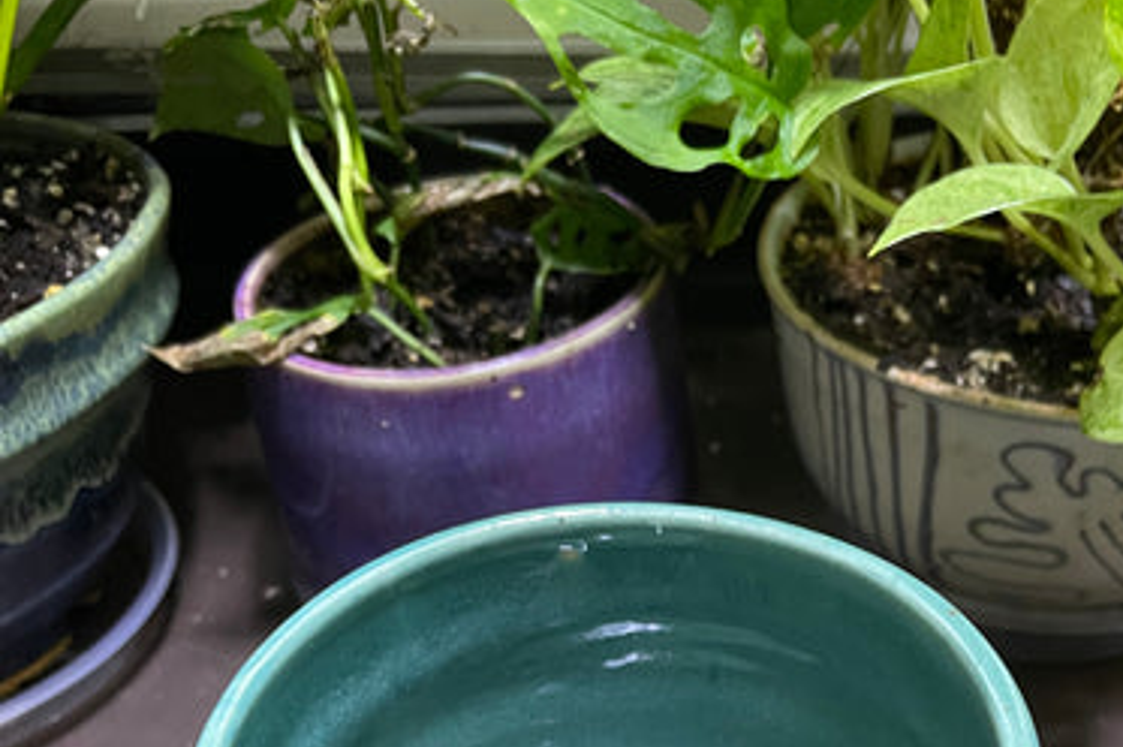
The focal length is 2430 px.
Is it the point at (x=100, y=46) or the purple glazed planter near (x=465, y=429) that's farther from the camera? the point at (x=100, y=46)
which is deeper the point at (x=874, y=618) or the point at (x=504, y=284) the point at (x=504, y=284)
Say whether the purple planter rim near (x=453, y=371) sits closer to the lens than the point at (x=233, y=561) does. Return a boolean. true
